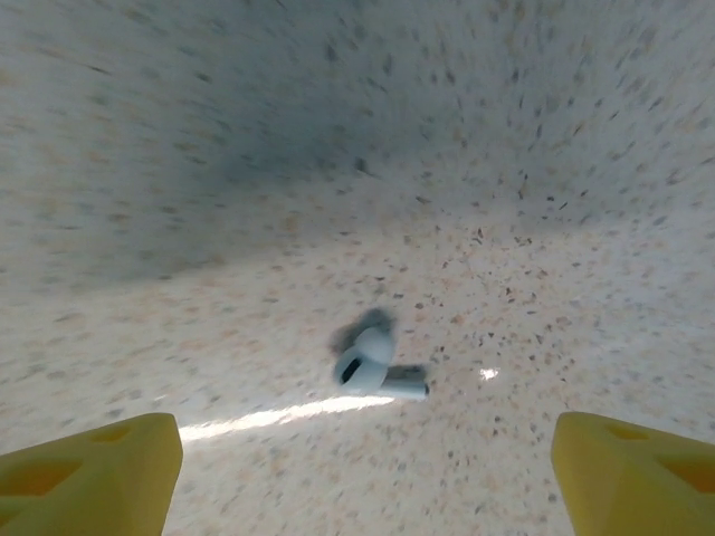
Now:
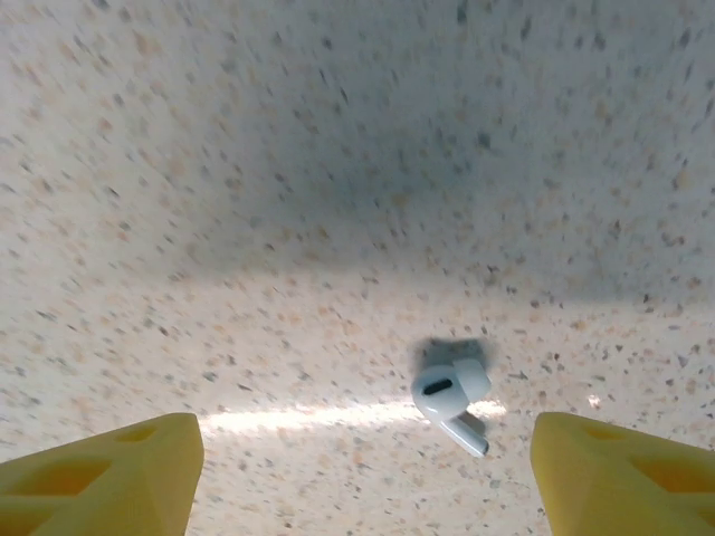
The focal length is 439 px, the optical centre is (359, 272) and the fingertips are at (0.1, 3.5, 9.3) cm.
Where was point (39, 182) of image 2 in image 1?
out of view
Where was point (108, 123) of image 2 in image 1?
out of view
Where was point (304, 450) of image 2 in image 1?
[222, 470]
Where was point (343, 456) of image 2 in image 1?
[261, 468]
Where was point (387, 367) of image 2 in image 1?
[295, 379]
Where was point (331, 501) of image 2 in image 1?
[253, 513]
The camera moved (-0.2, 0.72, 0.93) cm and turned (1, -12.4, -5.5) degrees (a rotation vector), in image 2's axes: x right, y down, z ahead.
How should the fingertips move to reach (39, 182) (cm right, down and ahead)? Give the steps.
Match in image 1: out of view, so can't triangulate
Depth by eye ≈ 13.5 cm
Right of the camera ≈ -10.0 cm
Down from the camera ≈ -2.8 cm
Offset = (right, down, depth) − fingertips = (-10.0, -2.8, 13.5) − (0.1, 3.5, 9.3) = (-10.1, -6.3, 4.2) cm
Would the fingertips close on that exact spot? no
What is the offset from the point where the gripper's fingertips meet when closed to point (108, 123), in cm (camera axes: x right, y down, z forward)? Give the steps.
Match in image 1: out of view, so can't triangulate
Depth by eye ≈ 12.7 cm
Right of the camera = (x − centre x) × depth / focal length = (108 − 359) × 12.7 / 439 = -7.3 cm
Down from the camera = (y − centre y) × depth / focal length = (123 − 272) × 12.7 / 439 = -4.3 cm
Offset = (right, down, depth) − fingertips = (-7.3, -4.3, 12.7) − (0.1, 3.5, 9.3) = (-7.4, -7.8, 3.4) cm
Would the fingertips close on that exact spot? no
